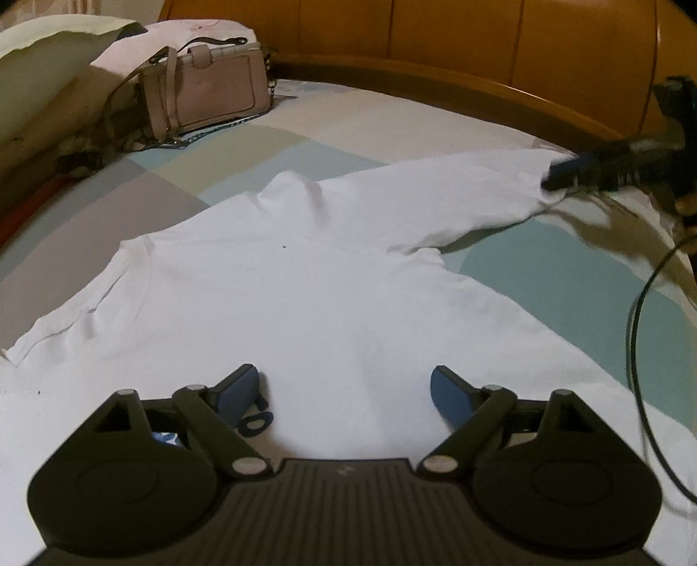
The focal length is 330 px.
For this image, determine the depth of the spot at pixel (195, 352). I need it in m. approx. 0.159 metres
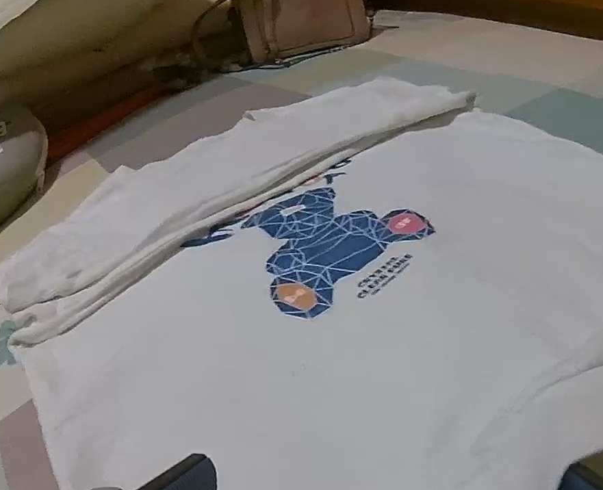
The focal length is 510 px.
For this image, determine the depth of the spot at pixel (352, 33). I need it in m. approx. 0.789 metres
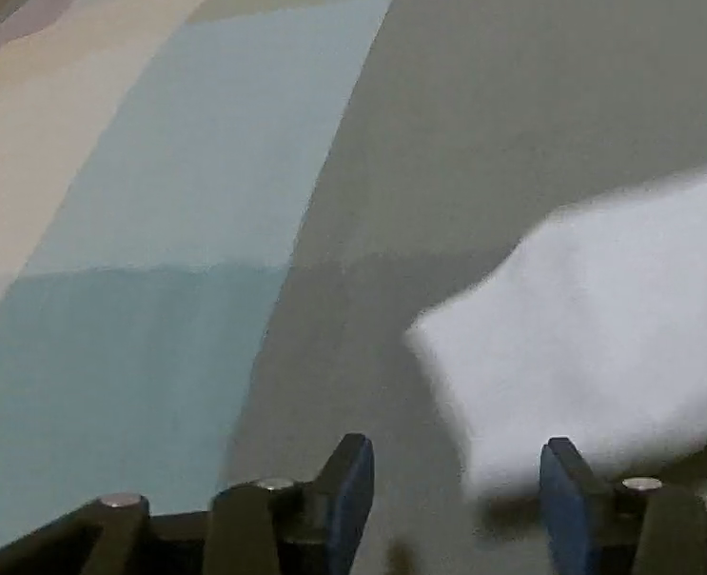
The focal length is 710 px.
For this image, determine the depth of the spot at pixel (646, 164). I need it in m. approx. 0.273 metres
